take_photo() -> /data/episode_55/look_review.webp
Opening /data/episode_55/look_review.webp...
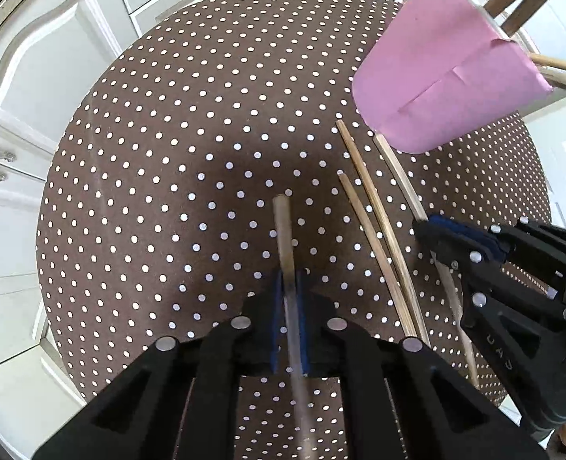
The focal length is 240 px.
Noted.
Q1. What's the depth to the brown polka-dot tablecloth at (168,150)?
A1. 0.127m

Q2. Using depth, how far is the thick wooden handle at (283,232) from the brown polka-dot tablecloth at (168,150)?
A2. 0.083m

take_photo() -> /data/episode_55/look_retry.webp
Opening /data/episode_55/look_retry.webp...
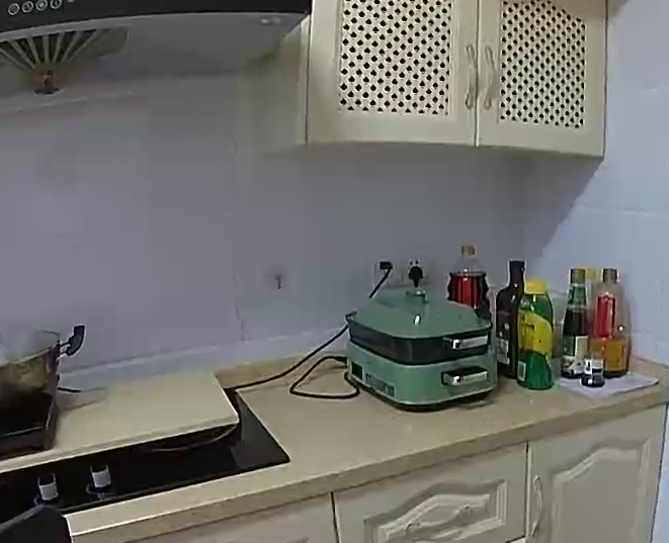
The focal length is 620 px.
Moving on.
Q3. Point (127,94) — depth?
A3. 1.338m

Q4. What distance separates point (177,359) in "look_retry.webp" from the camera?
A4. 1.439m

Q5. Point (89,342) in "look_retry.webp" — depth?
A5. 1.364m

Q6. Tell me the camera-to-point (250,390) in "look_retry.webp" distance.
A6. 1.397m

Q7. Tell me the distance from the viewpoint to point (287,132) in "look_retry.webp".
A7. 1.211m

